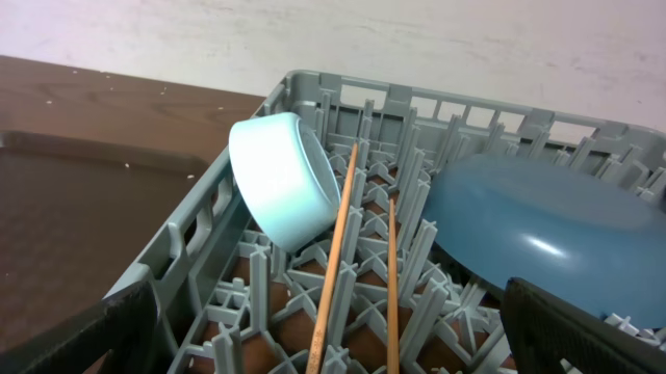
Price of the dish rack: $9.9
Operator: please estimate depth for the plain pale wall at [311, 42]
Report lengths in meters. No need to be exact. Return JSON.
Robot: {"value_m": 0.55}
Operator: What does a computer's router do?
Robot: Directs data between networks
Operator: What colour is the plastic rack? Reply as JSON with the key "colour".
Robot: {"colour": "grey"}
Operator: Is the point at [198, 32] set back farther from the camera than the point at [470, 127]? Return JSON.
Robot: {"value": true}
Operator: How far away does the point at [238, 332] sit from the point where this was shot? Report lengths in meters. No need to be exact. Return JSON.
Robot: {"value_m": 0.16}
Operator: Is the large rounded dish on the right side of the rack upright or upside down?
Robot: Upside down
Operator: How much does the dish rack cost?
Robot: The dish rack costs $9.9.
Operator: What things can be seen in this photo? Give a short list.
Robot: Dish rack, pale cup or bowl, blue bowl, two wooden sticks, brown surface, pale wall, gripper fingers
